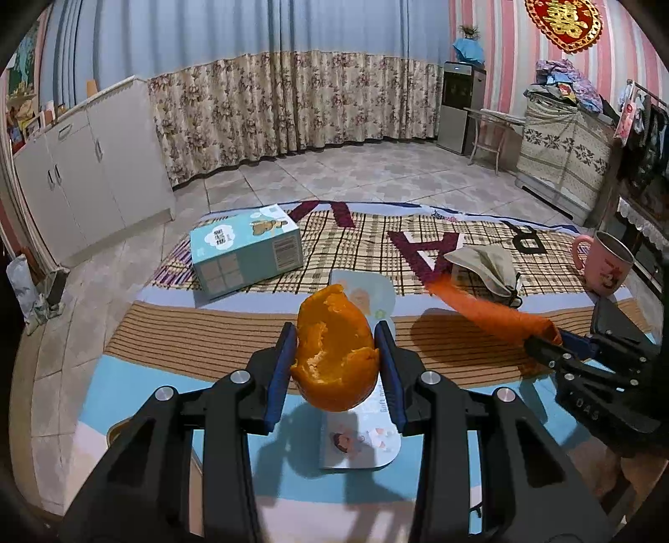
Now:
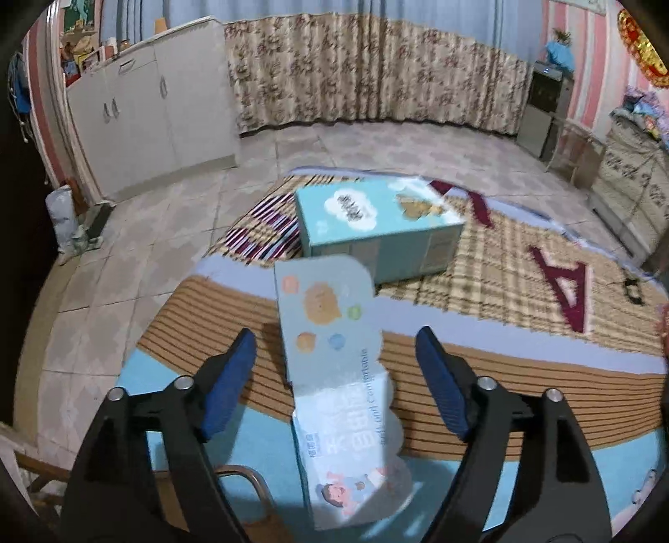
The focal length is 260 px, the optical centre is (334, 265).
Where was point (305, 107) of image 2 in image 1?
[230, 152]
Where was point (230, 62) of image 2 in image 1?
[156, 117]
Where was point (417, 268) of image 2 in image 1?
[274, 269]
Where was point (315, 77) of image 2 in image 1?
[235, 120]
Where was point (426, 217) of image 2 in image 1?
[269, 231]
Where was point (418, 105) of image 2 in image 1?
[336, 129]
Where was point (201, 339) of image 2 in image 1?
[142, 338]
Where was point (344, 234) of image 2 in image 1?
[212, 254]
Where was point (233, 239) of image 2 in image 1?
[158, 274]
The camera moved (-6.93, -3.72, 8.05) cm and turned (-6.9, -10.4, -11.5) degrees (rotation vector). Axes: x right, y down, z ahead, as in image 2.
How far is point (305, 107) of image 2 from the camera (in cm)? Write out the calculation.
Match in image 1: (230, 152)
Lens distortion: too large to triangulate
Estimated depth ~ 175.7 cm
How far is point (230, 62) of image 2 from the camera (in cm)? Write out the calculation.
Match in image 1: (156, 117)
Lens distortion: too large to triangulate
Estimated depth ~ 126.7 cm
